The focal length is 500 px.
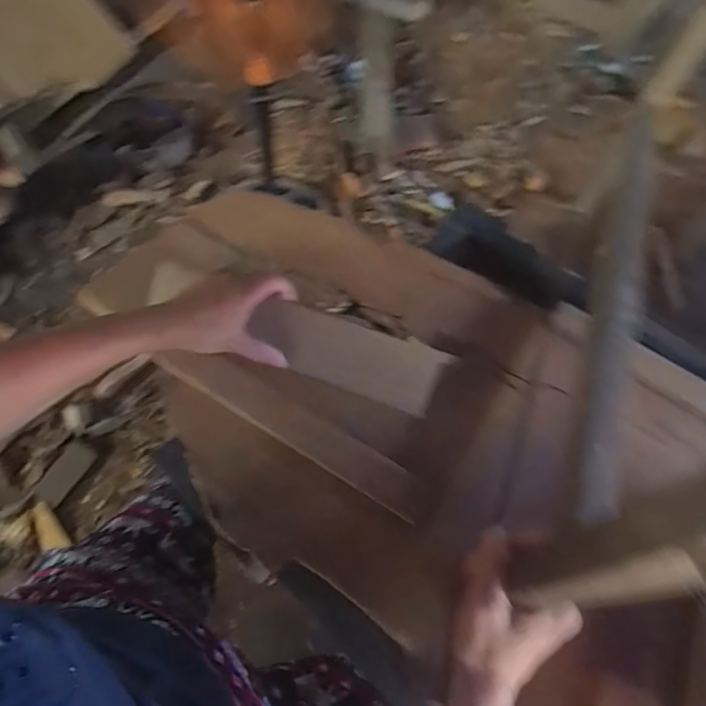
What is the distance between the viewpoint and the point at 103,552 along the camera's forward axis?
0.549 m

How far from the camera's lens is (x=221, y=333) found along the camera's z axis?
495 millimetres

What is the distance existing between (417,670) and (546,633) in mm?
137

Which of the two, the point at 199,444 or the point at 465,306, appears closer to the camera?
the point at 199,444

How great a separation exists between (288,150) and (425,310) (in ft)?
4.530

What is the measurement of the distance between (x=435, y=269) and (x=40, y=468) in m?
1.119

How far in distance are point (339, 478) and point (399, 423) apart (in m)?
0.086

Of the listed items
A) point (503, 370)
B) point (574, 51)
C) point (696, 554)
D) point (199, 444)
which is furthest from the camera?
point (574, 51)

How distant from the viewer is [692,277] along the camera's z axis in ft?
5.217

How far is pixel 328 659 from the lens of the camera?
22.22 inches

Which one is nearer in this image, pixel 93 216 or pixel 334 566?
pixel 334 566

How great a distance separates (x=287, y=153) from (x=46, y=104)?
75.5 centimetres

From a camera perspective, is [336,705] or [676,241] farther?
[676,241]

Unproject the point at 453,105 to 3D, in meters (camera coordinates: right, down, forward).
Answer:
(0.395, -0.970, 1.942)

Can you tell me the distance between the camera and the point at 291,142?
178.7 cm

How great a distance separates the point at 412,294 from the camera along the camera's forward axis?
0.615 meters

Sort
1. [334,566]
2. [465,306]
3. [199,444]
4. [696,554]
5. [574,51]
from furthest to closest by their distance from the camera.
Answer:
[574,51], [465,306], [199,444], [334,566], [696,554]

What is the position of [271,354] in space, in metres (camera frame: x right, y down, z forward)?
(-0.084, 0.002, 0.515)

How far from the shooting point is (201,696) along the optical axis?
36.0cm

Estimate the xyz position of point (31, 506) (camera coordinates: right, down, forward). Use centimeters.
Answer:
(-75.3, 35.9, 116.0)

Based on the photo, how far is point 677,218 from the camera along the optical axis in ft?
5.415

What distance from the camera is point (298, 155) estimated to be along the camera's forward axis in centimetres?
177.7

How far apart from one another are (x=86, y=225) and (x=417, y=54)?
1.458 metres
